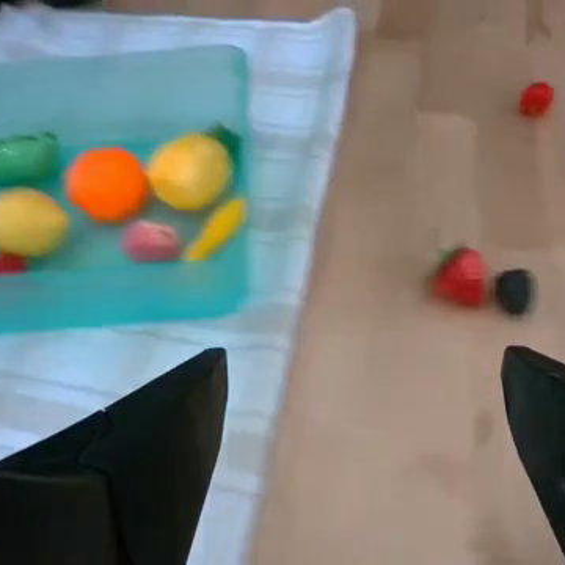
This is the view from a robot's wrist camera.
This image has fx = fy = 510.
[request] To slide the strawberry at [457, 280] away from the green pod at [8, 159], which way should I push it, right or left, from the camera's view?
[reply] right
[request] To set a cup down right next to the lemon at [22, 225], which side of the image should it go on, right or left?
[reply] left
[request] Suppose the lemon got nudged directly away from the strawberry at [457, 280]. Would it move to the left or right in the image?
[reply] left
